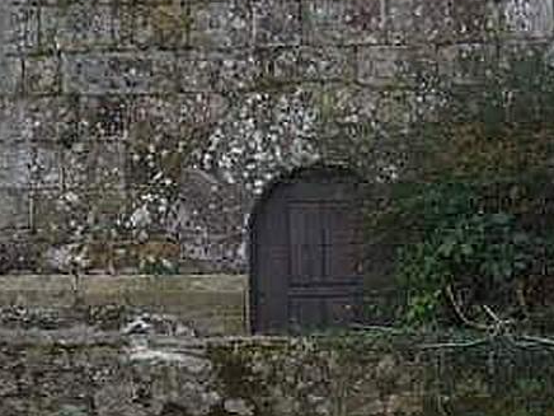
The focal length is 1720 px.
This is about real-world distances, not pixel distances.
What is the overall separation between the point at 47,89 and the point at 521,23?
3.69 meters

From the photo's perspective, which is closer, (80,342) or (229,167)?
(80,342)

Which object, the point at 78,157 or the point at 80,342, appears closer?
the point at 80,342

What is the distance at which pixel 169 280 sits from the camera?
43.5ft

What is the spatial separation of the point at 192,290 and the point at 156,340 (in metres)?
2.92

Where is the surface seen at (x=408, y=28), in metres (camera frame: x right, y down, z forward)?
(1.01, -1.38, 13.31)

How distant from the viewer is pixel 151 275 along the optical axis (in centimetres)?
1327

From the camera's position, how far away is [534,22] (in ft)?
43.7

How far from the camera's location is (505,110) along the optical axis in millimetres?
12042

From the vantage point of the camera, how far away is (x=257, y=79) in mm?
13317

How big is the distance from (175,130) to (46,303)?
5.43 feet

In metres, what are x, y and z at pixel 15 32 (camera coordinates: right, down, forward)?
(-2.01, -1.35, 13.41)

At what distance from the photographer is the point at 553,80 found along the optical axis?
12.1 m

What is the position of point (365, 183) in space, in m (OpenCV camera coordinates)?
(0.67, -0.18, 13.13)

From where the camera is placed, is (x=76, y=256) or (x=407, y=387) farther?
(x=76, y=256)

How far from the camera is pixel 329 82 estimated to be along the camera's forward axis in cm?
1329

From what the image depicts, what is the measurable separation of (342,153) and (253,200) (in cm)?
79

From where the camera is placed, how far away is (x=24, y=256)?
13.3m

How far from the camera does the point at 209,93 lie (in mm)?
13332

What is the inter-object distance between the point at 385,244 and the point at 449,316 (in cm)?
119

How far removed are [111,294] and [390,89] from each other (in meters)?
2.66
